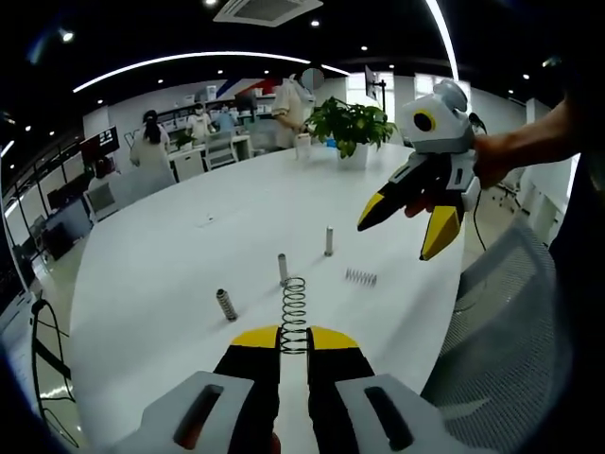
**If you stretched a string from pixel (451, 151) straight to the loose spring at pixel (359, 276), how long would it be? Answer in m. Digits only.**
0.237

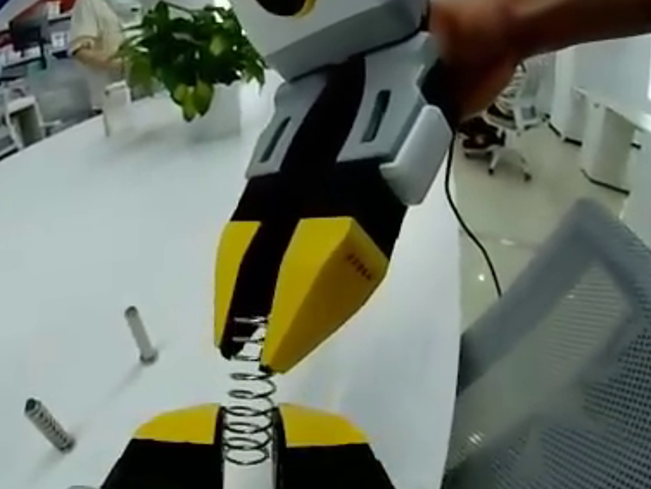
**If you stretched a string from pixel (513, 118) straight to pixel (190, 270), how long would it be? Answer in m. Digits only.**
2.807

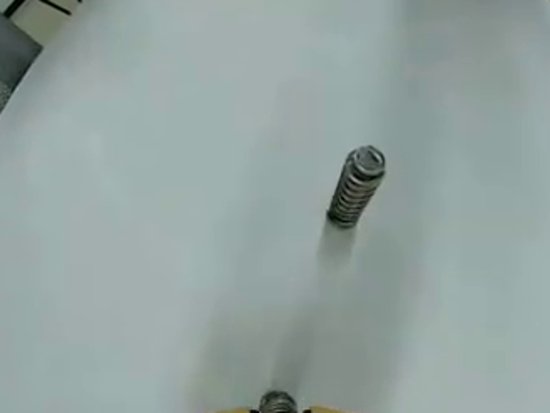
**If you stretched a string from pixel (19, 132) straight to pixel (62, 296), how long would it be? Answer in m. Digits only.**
0.131

